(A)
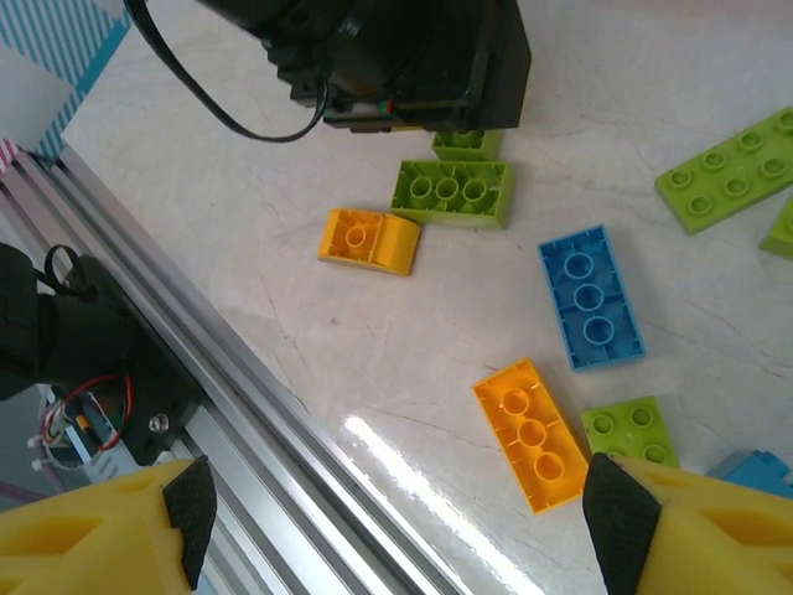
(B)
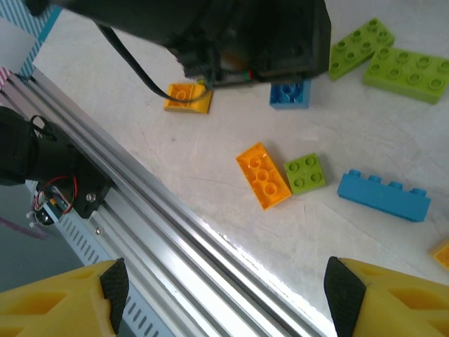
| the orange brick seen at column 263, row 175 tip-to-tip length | 2.5 inches. |
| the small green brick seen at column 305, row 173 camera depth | 10.2 inches. |
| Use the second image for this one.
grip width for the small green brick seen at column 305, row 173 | 1.3 inches. |
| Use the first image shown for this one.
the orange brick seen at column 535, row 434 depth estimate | 8.8 inches. |
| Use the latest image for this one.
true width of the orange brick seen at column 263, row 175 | 1.3 inches. |
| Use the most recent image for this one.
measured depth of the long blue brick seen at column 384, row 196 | 8.5 inches. |
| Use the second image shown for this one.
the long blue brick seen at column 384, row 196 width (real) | 0.9 inches. |
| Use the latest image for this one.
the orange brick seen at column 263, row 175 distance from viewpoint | 10.9 inches. |
